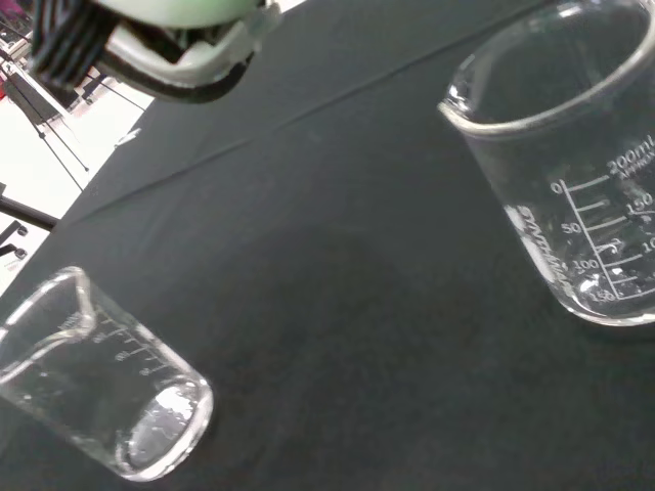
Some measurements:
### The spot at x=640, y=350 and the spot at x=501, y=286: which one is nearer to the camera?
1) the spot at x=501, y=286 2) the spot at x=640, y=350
2) the spot at x=640, y=350

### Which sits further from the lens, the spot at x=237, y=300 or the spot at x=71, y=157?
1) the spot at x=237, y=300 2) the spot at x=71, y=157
2) the spot at x=71, y=157

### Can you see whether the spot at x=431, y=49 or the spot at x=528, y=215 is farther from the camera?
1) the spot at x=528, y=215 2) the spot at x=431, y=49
2) the spot at x=431, y=49

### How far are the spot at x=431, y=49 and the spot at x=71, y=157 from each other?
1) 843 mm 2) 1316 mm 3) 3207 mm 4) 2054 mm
3) 3207 mm

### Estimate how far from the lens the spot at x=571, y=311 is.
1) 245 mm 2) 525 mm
1) 245 mm

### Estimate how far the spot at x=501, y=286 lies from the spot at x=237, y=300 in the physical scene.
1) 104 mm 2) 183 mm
2) 183 mm

